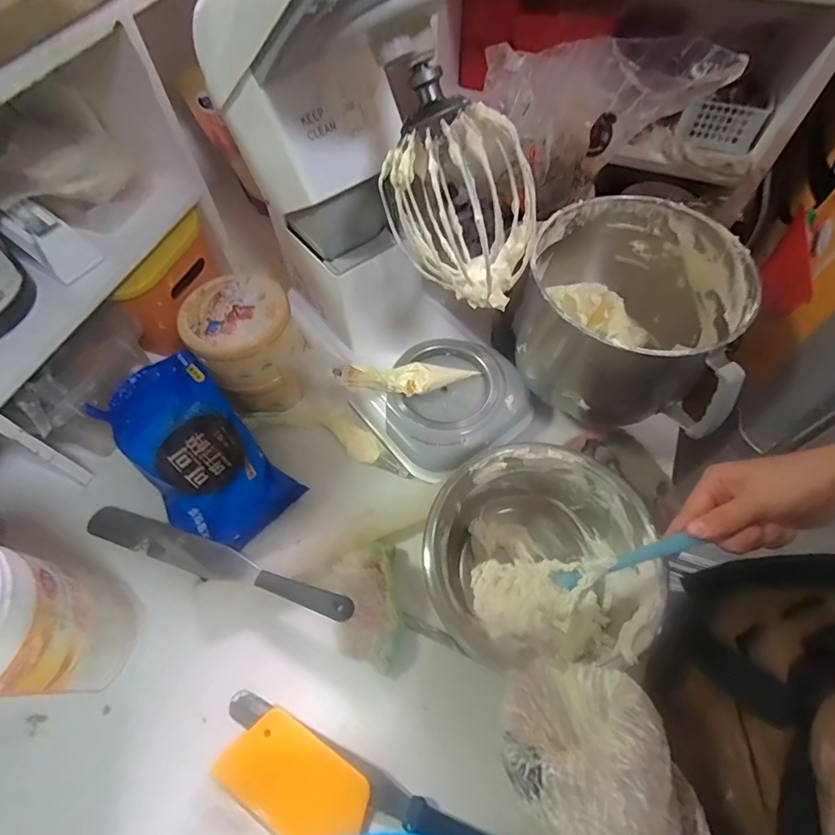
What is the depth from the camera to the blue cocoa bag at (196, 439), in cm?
56.4
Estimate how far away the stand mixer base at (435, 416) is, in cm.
62.3
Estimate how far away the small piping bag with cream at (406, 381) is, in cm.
60.3
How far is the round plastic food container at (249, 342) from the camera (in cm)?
61.2
